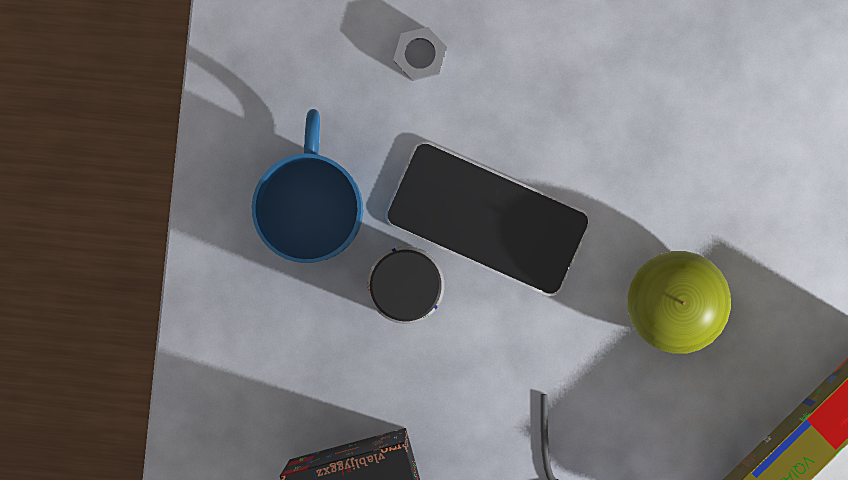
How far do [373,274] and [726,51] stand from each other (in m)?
0.360

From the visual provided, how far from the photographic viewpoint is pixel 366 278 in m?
2.393

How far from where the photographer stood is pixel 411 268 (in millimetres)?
2262

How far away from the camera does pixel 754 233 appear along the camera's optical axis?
2393mm

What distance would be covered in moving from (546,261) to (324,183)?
0.190 meters

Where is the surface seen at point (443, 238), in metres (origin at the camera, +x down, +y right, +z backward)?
(-0.001, 0.016, -2.384)

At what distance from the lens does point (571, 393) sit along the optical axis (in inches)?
94.19

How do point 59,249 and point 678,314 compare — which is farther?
point 59,249

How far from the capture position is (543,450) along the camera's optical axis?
7.832ft

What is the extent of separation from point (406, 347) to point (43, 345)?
96.1cm

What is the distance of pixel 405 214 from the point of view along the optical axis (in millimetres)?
2384

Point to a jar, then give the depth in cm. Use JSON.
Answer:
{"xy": [405, 285], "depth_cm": 226.2}

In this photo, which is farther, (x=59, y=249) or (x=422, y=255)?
(x=59, y=249)

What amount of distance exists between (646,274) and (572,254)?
0.252ft

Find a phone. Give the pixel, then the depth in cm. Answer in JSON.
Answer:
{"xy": [487, 218], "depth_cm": 238.4}

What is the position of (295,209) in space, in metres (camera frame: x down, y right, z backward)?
(-0.025, -0.104, -2.388)

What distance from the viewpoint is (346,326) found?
2.392m

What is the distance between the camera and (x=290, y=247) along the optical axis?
7.836 feet
